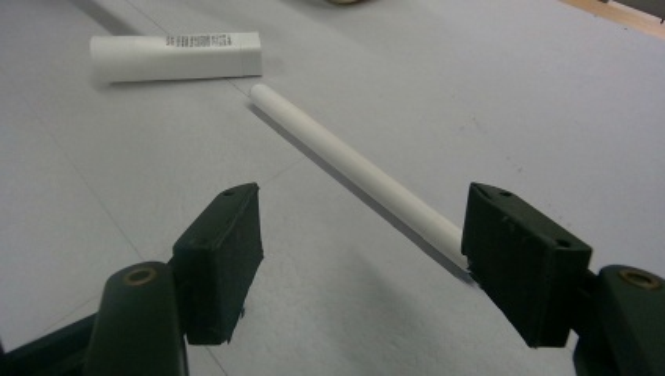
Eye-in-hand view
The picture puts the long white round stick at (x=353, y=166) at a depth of 160 mm.
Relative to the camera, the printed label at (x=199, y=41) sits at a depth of 190 mm.
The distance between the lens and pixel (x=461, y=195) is 166 mm.
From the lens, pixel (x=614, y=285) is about 61 mm away.
